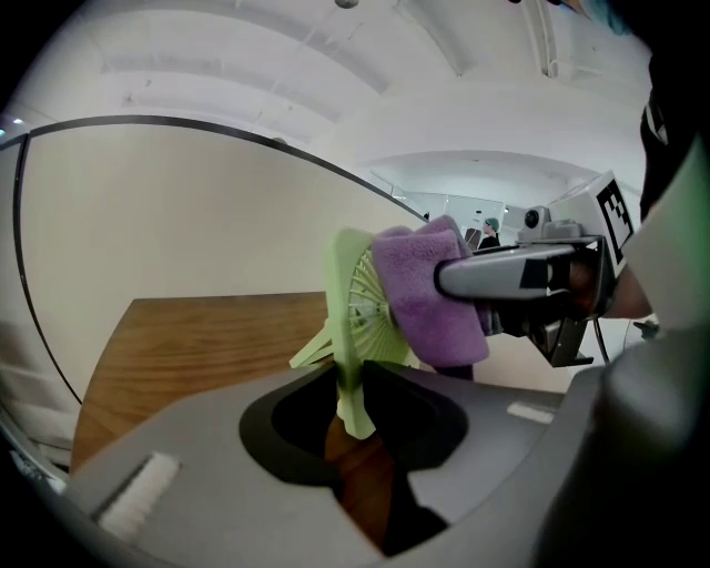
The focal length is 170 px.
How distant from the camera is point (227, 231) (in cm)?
22.3

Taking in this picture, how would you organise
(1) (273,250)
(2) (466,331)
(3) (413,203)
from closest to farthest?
(2) (466,331) → (1) (273,250) → (3) (413,203)

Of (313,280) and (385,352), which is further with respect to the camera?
(313,280)

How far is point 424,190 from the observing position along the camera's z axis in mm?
3704

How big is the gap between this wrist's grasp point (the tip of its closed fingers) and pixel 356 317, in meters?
0.029

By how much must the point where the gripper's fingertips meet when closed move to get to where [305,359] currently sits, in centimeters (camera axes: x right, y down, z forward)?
(-4.7, 1.3, 2.1)

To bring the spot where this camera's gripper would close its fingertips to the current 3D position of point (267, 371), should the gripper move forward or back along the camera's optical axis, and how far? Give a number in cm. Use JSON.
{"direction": "forward", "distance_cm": 4.0}

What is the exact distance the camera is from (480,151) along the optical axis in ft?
4.649

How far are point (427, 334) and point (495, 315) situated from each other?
0.222ft

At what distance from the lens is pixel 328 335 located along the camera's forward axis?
0.116 metres

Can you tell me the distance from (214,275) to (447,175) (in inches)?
158.39

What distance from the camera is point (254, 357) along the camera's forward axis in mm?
159

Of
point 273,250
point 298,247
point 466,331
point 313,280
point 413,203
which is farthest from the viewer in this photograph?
point 413,203

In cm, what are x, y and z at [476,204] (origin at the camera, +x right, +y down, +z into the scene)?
(274.9, -169.8, 300.8)

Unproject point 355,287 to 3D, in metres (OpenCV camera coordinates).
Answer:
(0.002, 0.004, 0.104)

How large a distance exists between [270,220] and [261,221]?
0.015 meters

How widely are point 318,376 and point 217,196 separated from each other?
280 millimetres

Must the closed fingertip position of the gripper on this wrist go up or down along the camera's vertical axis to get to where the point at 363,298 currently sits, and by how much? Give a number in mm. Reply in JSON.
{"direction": "up", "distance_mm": 42}

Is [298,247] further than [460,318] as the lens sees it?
Yes

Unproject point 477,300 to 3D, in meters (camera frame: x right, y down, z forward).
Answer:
(0.097, 0.015, 0.111)

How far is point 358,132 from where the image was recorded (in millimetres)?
2780

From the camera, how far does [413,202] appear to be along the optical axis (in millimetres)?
4105

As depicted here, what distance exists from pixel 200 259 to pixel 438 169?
383.5 centimetres

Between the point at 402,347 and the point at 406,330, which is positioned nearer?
the point at 406,330

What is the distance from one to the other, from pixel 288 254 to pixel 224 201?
0.472 feet

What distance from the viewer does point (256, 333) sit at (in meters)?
0.197

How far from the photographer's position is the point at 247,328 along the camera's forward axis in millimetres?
198
